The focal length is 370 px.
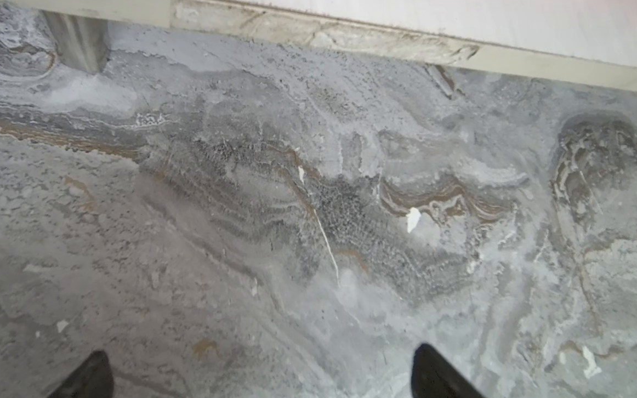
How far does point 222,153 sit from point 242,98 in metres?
0.028

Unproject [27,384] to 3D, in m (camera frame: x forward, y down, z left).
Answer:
(0.115, 0.057, 0.096)

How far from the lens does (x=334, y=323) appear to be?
0.166 m

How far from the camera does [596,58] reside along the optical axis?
17.1cm

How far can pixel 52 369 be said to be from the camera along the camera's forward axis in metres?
0.119

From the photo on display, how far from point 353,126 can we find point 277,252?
0.240ft

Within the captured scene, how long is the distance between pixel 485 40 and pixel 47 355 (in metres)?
0.189

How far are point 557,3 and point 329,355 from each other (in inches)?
6.77

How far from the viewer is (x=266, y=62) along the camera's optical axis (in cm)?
17.7

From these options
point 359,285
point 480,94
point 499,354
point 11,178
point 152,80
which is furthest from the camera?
point 480,94

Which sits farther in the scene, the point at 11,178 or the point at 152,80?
the point at 152,80

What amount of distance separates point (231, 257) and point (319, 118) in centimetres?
7.7

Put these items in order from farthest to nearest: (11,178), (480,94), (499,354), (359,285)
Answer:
(480,94), (499,354), (359,285), (11,178)

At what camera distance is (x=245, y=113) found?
0.167m

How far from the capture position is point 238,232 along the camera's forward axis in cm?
15.5

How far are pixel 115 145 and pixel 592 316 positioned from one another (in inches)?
10.08

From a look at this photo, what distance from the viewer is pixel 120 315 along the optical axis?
13.1cm

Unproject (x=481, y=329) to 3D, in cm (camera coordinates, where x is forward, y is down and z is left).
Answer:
(19.7, 5.6, -7.5)

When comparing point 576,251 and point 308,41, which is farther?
point 576,251

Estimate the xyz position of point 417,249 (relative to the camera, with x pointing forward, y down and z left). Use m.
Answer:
(0.191, 0.022, -0.046)

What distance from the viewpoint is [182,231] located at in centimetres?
14.5

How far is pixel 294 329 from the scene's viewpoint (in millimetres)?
158

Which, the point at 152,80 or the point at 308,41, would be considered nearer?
the point at 308,41
